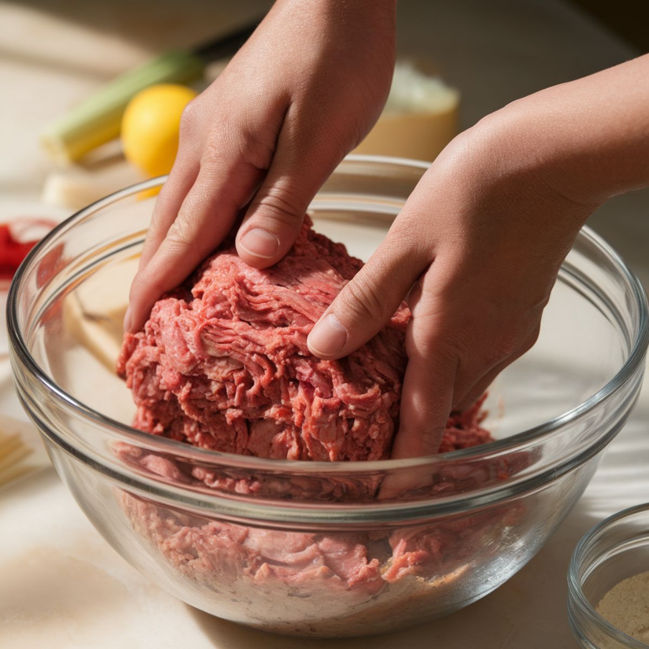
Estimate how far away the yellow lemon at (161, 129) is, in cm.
109.3
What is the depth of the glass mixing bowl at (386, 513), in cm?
75.7
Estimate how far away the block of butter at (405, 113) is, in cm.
108.1
